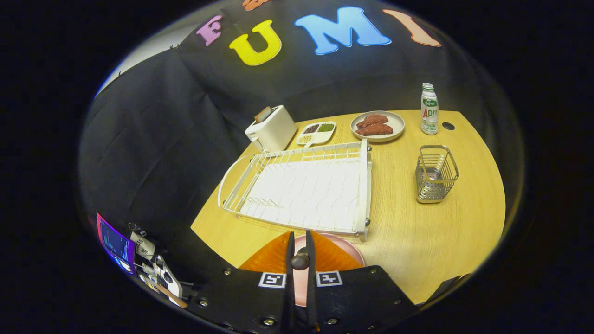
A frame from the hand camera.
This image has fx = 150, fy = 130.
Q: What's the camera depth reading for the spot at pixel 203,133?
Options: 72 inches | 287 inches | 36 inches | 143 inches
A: 36 inches
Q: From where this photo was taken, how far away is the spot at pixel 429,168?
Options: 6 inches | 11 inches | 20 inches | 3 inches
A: 11 inches
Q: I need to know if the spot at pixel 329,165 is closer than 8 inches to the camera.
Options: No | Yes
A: No
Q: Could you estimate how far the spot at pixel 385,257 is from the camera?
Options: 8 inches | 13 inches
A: 8 inches
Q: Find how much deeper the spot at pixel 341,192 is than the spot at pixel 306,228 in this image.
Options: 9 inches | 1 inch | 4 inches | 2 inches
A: 2 inches
